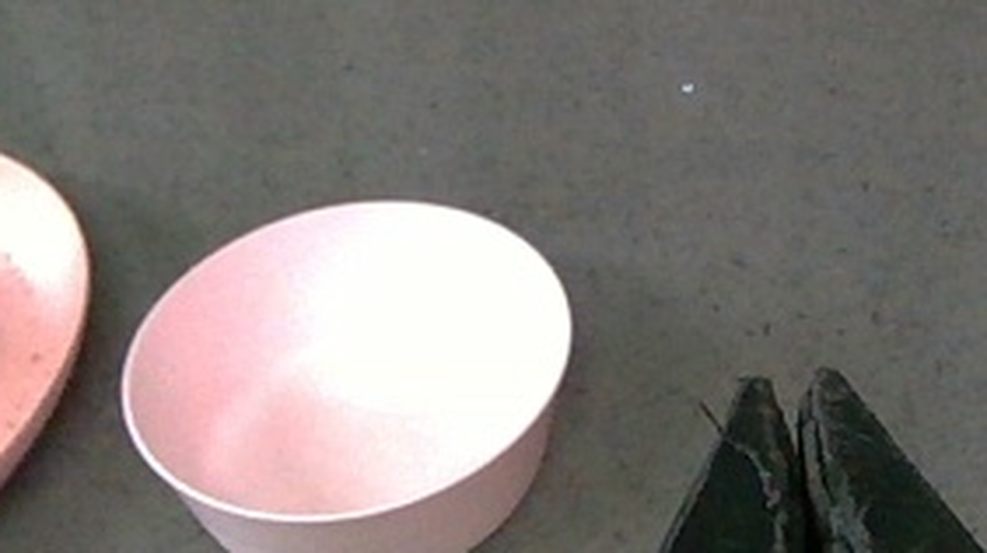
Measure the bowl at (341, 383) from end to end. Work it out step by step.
Actual size ≈ 12.3 cm
Edges: (210, 532), (510, 233)
Apparent size = √((510 - 210)² + (532 - 233)²) = 424 px
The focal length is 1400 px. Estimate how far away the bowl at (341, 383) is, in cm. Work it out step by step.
Distance from the camera = focal length × actual size / apparent size = 1400 × 12.3 / 424 = 40.6 cm
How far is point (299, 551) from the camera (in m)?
0.353
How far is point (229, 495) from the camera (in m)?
0.391
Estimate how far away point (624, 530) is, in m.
0.385
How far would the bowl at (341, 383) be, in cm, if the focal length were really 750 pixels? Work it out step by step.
Distance from the camera = focal length × actual size / apparent size = 750 × 12.3 / 424 = 21.8 cm
